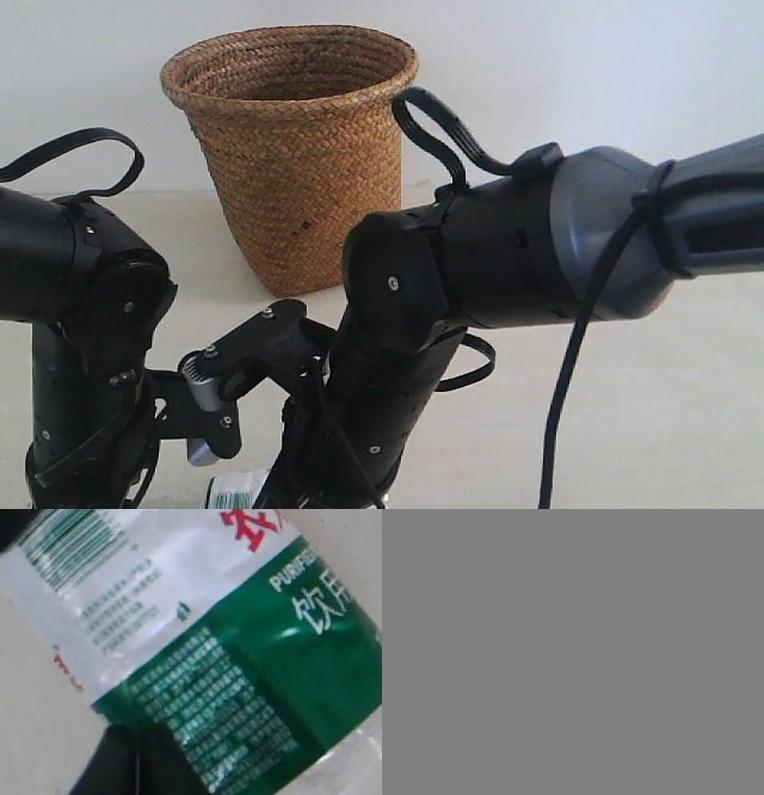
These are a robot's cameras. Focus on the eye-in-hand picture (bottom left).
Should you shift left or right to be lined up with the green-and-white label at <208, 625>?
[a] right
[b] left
[a]
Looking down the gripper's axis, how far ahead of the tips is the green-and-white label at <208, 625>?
0.9 centimeters.
